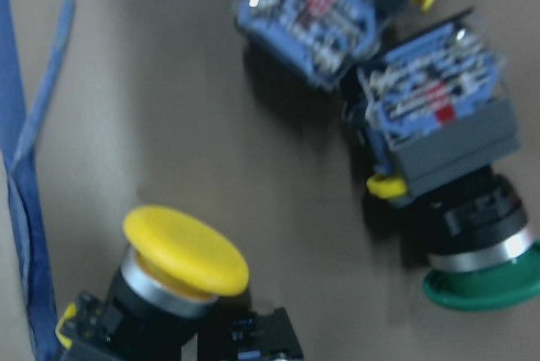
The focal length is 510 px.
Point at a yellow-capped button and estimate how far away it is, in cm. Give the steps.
Position in the image: (181, 250)
Endpoints: (123, 229), (248, 272)
Size in pixels = √((248 - 123)² + (272 - 229)²) = 132 px
Actual size ≈ 3.8 cm
Depth = focal length × actual size / size in pixels = 510 × 3.8 / 132 = 14.7 cm
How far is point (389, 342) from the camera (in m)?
0.177
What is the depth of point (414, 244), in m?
0.170
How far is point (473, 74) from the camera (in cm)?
13.1
